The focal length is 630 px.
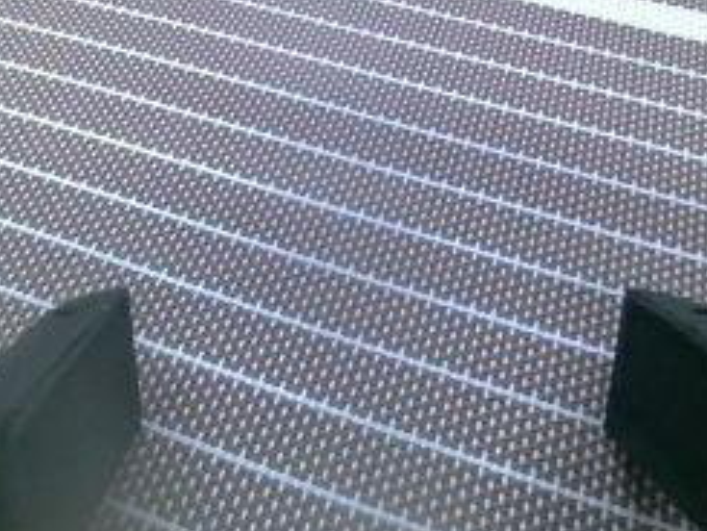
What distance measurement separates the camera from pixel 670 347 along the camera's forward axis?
0.078 m

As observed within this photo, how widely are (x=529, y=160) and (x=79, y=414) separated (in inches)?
3.93

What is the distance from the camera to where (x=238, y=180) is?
12.6 cm

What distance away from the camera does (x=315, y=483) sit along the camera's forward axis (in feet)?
0.316

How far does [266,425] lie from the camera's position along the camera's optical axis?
10.1 cm

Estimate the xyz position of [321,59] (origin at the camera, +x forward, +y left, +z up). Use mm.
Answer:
(145, 8, 47)

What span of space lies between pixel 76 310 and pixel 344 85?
0.277 ft

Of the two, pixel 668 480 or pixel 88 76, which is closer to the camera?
pixel 668 480

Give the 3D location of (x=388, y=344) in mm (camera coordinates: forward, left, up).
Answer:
(109, -6, -14)

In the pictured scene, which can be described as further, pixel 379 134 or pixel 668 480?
pixel 379 134

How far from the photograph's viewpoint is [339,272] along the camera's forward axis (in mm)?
116

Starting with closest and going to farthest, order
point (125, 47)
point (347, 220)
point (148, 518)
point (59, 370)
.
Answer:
point (59, 370) → point (148, 518) → point (347, 220) → point (125, 47)

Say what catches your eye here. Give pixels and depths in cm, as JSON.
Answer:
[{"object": "placemat", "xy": [359, 171], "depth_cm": 12.9}]

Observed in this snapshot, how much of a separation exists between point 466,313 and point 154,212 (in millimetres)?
62

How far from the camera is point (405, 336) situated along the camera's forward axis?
110 mm

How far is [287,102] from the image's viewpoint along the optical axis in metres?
0.138

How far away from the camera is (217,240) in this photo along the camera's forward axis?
4.66 inches

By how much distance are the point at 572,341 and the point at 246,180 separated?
0.069m
